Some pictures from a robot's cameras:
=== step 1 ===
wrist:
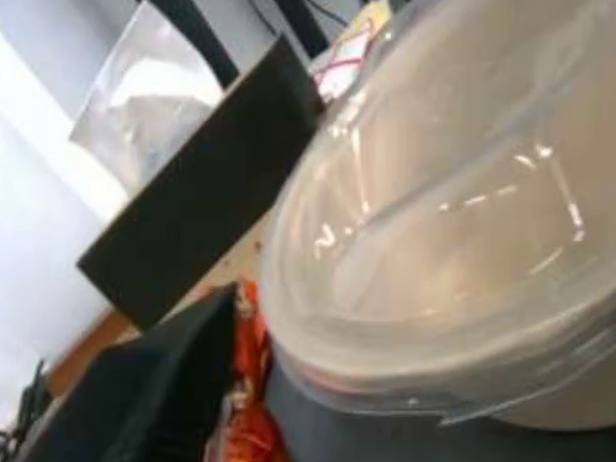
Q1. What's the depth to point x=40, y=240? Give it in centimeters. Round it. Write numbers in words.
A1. Sixty-seven centimetres.

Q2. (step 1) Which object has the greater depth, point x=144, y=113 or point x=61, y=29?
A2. Point x=61, y=29.

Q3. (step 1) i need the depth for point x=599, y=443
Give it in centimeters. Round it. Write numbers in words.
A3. Eighteen centimetres.

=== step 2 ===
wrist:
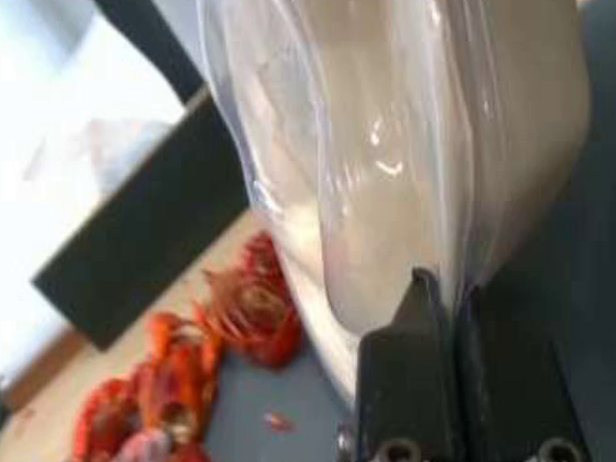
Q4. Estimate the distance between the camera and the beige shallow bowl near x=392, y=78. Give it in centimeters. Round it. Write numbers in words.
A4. Fifteen centimetres.

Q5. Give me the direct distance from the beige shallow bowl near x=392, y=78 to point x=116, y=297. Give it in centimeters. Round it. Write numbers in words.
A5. Forty-seven centimetres.

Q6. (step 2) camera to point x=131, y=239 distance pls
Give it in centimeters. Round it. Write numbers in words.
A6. Fifty-five centimetres.

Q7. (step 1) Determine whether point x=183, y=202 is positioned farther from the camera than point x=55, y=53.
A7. No.

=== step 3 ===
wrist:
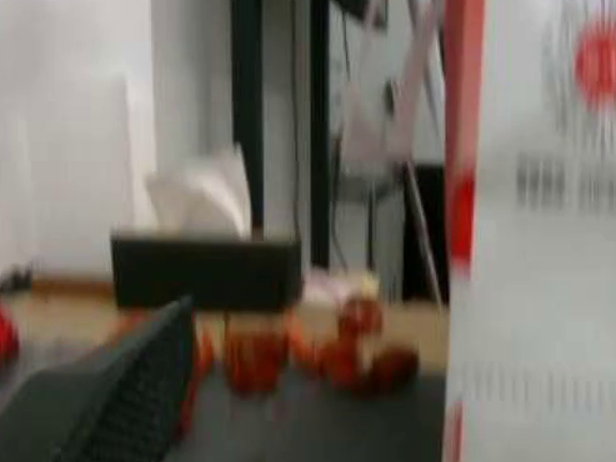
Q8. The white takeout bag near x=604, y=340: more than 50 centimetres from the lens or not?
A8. No.

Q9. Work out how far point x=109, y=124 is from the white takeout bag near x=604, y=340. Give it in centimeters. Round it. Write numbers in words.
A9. Seventy-nine centimetres.

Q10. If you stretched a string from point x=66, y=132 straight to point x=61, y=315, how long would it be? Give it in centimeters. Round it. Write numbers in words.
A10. Twenty-one centimetres.

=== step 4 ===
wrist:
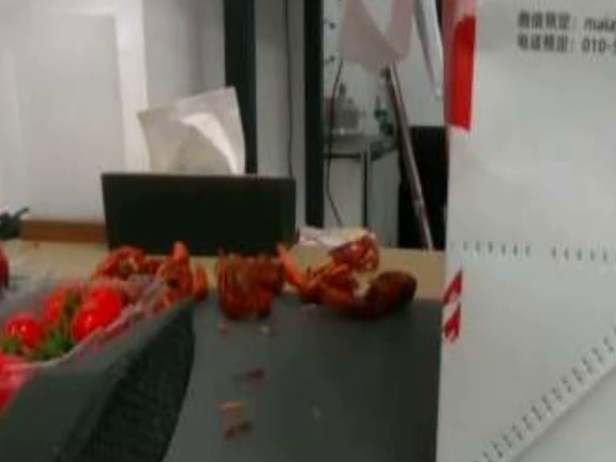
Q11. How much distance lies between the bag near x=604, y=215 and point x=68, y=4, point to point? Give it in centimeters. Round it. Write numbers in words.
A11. Eighty-nine centimetres.

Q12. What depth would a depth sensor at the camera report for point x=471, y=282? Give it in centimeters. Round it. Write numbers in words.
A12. Twenty-four centimetres.

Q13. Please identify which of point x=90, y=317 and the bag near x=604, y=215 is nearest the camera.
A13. The bag near x=604, y=215.

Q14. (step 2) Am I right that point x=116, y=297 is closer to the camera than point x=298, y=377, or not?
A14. No.

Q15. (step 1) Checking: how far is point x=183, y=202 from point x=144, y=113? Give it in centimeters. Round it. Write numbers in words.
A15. Seven centimetres.

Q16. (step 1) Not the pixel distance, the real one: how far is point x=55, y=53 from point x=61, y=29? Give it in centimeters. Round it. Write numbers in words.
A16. Four centimetres.

